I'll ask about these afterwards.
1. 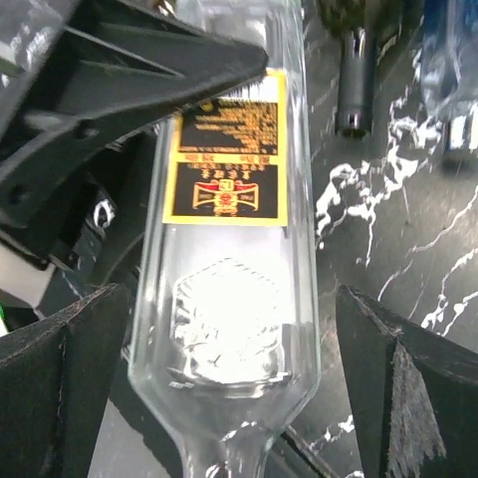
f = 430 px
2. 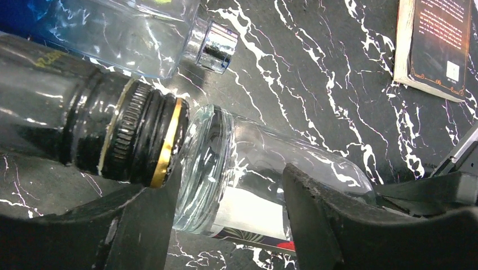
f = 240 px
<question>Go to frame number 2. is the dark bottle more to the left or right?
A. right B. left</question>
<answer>B</answer>
